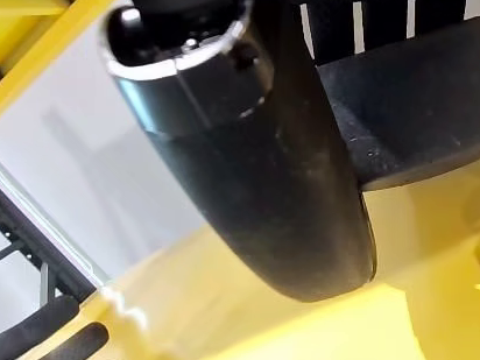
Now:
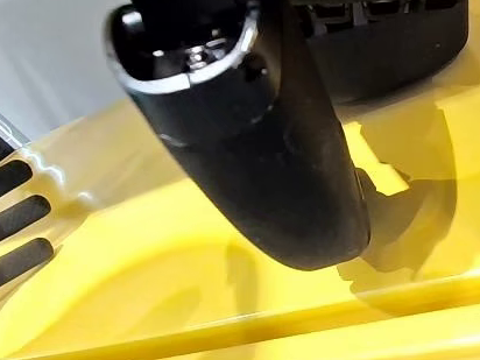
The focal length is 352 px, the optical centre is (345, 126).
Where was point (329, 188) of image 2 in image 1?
on the gripper
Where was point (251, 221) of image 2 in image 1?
on the gripper
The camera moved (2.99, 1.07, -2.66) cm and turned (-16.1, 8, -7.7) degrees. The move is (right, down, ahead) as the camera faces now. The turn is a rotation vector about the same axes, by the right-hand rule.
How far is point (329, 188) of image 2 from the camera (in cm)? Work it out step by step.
Same point in image 1: it moves with the camera, so can't triangulate
Estimated depth ≈ 6.8 cm
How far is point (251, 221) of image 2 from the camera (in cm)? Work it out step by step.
Same point in image 1: it moves with the camera, so can't triangulate
Estimated depth ≈ 6.8 cm
